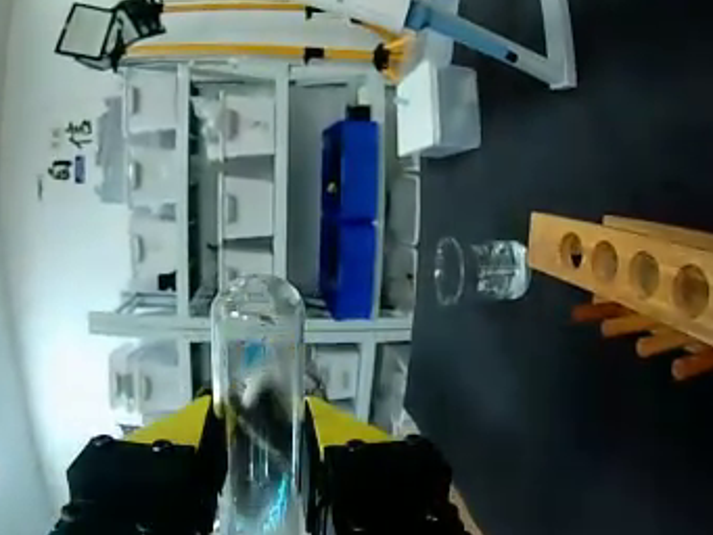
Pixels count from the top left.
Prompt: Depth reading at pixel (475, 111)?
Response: 1.6 feet.

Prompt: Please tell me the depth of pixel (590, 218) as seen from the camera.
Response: 1.1 feet.

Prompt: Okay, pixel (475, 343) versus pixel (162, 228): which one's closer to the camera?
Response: Pixel (475, 343).

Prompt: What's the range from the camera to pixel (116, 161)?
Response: 6.8 feet.

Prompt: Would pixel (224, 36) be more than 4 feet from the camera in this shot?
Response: Yep.

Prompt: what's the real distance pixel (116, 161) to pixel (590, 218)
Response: 7.7 feet.

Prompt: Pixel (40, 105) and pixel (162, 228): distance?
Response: 3.9 feet.

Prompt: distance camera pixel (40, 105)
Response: 6.3 feet.

